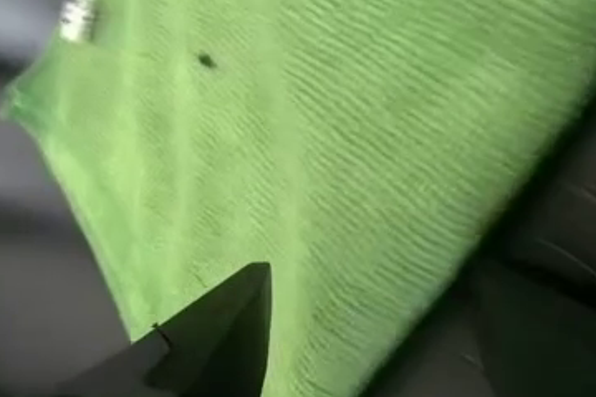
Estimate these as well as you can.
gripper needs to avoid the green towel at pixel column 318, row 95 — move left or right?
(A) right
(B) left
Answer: A
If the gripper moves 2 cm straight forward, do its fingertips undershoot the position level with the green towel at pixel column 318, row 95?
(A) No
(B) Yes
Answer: B
